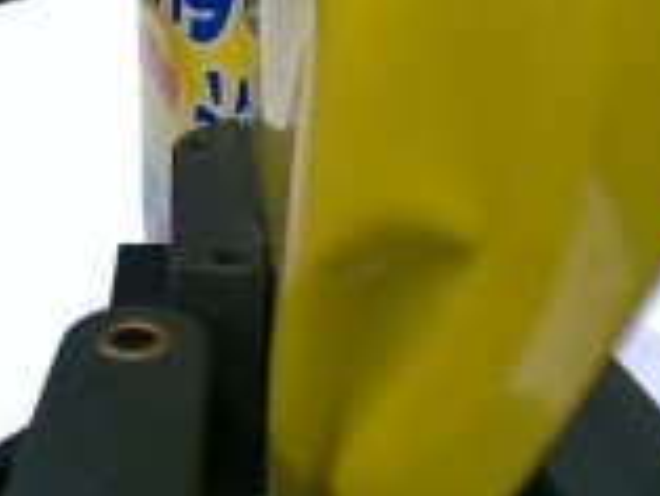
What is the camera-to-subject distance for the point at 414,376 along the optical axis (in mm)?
68

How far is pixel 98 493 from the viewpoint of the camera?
0.196 feet

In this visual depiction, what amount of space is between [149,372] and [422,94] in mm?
31

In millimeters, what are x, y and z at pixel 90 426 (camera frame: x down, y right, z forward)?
(13, -17, 66)

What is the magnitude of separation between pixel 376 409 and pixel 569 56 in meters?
0.031

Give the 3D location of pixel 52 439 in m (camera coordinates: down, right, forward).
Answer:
(0.014, -0.020, 0.064)

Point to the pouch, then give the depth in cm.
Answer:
(531,39), 5.4 cm

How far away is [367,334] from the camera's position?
70 mm

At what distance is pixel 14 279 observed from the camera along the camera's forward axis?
0.418 metres

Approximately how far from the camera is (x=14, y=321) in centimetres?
39.7

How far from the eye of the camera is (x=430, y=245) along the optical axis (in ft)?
0.208

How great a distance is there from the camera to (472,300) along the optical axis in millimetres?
63

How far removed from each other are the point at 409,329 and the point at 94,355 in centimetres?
2.6

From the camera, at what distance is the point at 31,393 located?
0.368m
